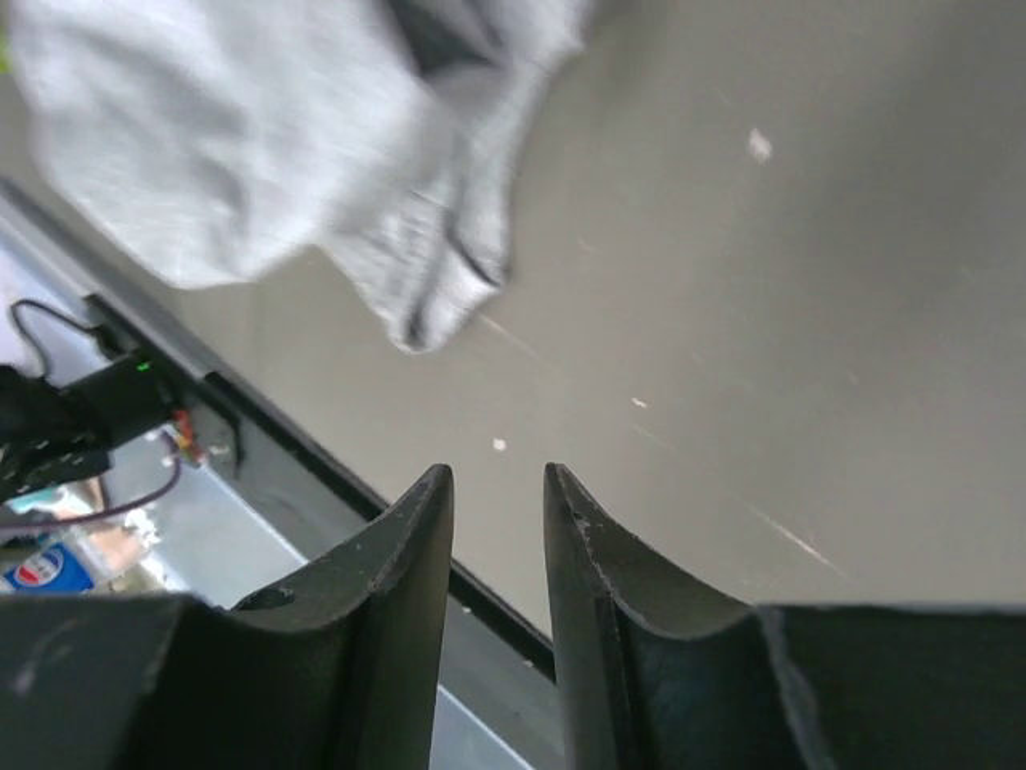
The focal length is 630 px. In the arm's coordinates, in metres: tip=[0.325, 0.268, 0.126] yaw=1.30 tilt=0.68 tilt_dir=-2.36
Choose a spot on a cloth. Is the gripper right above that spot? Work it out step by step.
Cloth: pixel (226, 135)
Where the gripper would land: (674, 316)
Error right in the image ≈ -0.166 m
Error up in the image ≈ 0.052 m
Image right, in the arm's axes = (cos(yaw), sin(yaw)) = (cos(1.30), sin(1.30)) = (0.267, 0.964)
Image up, in the arm's axes = (-sin(yaw), cos(yaw)) = (-0.964, 0.267)
Move = error right * image right + error up * image up = -0.166 * (0.267, 0.964) + 0.052 * (-0.964, 0.267) = (-0.094, -0.146) m
Target = tip + move = (0.325, 0.268) + (-0.094, -0.146) = (0.231, 0.122) m
Length of the move = sqrt((-0.094)^2 + (-0.146)^2) = 0.174 m
Lined up (within 0.02 m)? 0.174 >= 0.02, so no
